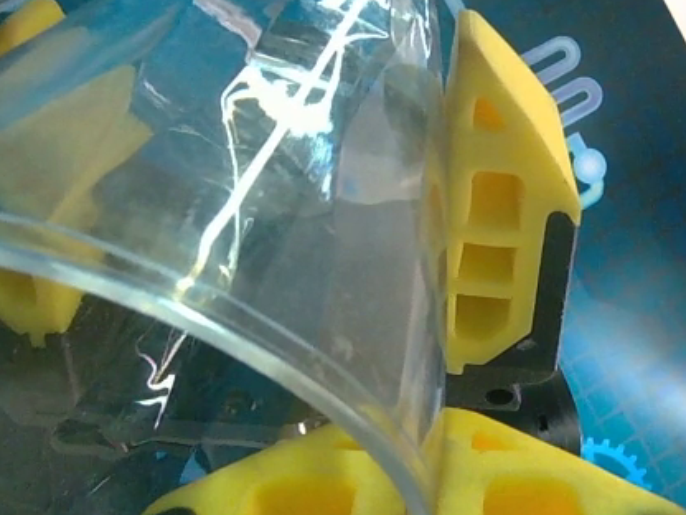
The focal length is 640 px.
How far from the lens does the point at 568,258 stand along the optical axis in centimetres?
11.3

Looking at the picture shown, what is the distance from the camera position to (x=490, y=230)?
0.367 feet

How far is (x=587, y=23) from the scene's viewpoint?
2.280 feet

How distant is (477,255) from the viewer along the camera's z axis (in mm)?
116

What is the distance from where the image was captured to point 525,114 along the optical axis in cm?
10.4

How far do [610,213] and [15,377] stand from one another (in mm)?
689

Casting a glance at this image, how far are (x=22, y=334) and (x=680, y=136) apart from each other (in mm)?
743

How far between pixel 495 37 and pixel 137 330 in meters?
0.092

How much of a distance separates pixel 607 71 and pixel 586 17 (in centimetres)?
6.7

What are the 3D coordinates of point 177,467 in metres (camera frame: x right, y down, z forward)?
(-0.034, 0.043, 0.138)

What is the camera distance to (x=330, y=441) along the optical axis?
0.081 m

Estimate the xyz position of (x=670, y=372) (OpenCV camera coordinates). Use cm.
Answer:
(38.0, 13.4, 72.1)

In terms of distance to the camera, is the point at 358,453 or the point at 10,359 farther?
the point at 10,359

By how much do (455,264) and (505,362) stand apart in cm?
2.4

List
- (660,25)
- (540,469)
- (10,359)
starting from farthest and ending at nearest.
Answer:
1. (660,25)
2. (10,359)
3. (540,469)

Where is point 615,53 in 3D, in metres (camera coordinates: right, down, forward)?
(0.313, -0.234, 0.696)

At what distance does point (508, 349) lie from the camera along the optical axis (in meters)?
0.123

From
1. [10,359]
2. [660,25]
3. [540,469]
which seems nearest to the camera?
[540,469]

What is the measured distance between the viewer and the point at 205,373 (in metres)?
0.142

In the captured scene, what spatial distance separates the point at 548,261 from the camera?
0.114 metres

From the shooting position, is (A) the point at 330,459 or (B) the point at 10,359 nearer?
(A) the point at 330,459

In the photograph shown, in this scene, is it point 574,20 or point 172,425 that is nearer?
point 172,425

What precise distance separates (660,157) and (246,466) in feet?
2.446
